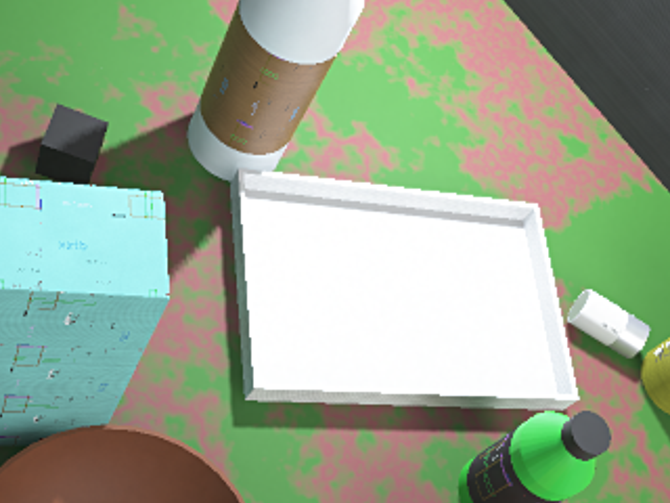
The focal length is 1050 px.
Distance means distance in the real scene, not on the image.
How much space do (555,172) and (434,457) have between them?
1.058 ft

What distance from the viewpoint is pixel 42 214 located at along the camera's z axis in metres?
0.51

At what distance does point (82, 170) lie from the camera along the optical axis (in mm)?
762

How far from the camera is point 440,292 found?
0.85 metres

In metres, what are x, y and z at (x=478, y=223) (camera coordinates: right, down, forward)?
(0.123, -0.024, 0.898)

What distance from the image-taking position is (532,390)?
83.3 cm

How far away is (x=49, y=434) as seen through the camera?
662mm

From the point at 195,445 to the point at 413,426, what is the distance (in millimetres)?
168

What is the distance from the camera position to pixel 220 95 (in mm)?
767

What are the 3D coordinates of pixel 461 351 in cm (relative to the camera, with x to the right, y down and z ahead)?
(10.1, 7.9, 82.7)

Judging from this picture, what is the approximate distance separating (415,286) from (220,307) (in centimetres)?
16.4

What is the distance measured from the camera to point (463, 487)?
0.76 metres

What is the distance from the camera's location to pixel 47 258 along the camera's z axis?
19.74 inches
